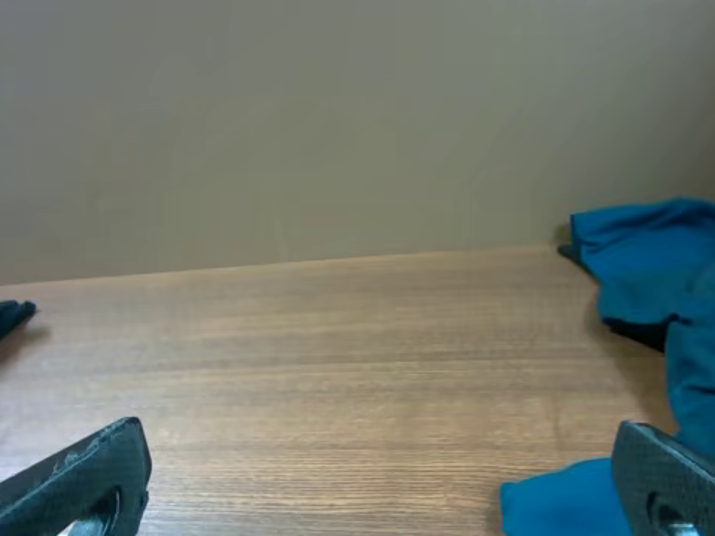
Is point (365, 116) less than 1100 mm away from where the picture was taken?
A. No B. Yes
B
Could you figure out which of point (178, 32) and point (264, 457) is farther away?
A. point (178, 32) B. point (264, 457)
A
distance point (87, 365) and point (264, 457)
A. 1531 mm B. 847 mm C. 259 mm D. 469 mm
C
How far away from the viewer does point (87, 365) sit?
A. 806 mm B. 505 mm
B
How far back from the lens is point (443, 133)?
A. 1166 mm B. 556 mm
B
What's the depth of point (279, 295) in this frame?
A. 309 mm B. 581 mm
B
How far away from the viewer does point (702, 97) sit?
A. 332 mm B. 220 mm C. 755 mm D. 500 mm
D
